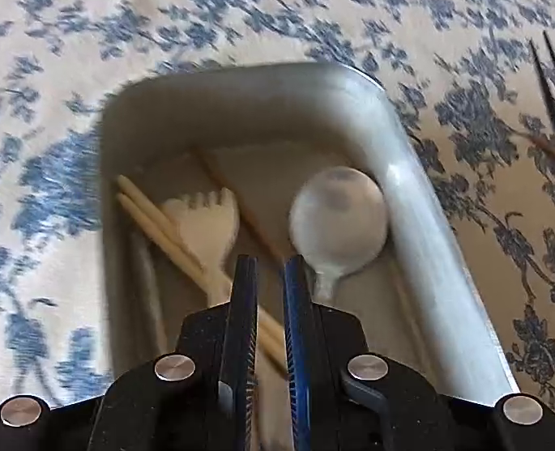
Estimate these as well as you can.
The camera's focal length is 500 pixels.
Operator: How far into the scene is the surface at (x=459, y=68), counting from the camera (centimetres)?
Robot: The distance from the camera to the surface at (x=459, y=68) is 30.6 centimetres.
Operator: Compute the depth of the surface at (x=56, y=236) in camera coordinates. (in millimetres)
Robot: The depth of the surface at (x=56, y=236) is 217 millimetres.
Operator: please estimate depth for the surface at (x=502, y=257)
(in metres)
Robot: In this image, the depth of the surface at (x=502, y=257) is roughly 0.233 metres.
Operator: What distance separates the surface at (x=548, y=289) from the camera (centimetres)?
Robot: Seen from the camera, the surface at (x=548, y=289) lies at a depth of 22.4 centimetres.
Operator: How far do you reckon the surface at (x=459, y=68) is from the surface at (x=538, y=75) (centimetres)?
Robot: The surface at (x=459, y=68) and the surface at (x=538, y=75) sit about 6.7 centimetres from each other.
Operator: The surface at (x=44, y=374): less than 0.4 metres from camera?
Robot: Yes.
